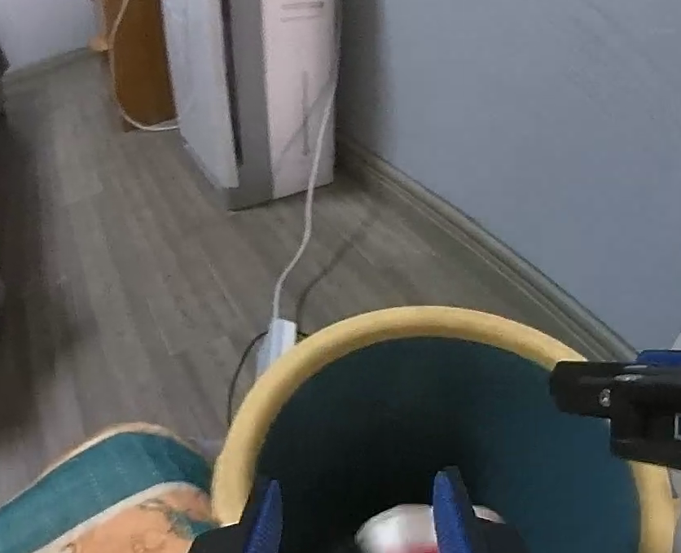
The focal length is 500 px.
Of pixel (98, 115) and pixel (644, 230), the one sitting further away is pixel (98, 115).
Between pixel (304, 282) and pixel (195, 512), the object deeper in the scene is pixel (304, 282).
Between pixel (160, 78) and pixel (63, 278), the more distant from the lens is pixel (160, 78).
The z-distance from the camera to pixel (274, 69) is 84.5 cm.
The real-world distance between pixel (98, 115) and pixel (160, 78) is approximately 39.2 cm.
